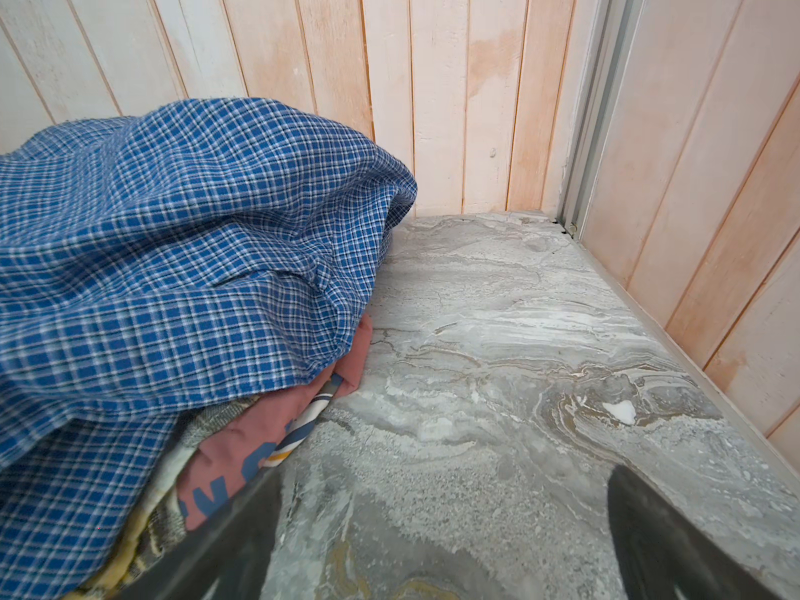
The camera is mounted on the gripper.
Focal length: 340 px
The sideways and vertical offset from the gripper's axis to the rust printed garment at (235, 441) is 11 centimetres to the left and 5 centimetres down.
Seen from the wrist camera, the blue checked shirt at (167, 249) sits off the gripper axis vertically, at 3 centimetres up.
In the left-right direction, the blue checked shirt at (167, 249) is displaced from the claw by 13 centimetres to the left.
